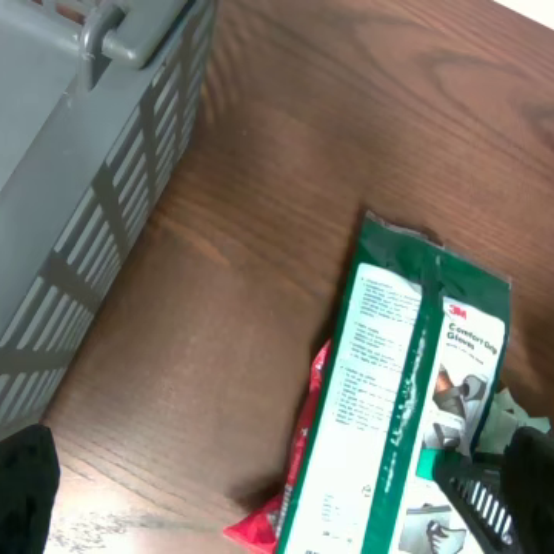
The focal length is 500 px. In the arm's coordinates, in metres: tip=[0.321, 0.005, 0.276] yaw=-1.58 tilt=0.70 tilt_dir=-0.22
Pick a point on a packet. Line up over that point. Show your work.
Packet: pixel (420, 336)
Where the gripper would land: (205, 407)
Gap right in the picture: about 0.150 m
Gap up in the picture: about 0.052 m
Picture right, in the arm's axes = (cos(yaw), sin(yaw)) = (cos(-1.58), sin(-1.58)) = (-0.009, -1.000)
Picture up, in the arm's axes = (-sin(yaw), cos(yaw)) = (1.000, -0.009)
Move = gap right * picture right + gap up * picture up = 0.150 * (-0.009, -1.000) + 0.052 * (1.000, -0.009) = (0.051, -0.150) m
Goal = tip + move = (0.321, 0.005) + (0.051, -0.150) = (0.372, -0.145) m
Length of the move = sqrt(0.051^2 + (-0.150)^2) = 0.158 m
Already lined up (within 0.02 m)? 0.158 >= 0.02, so no
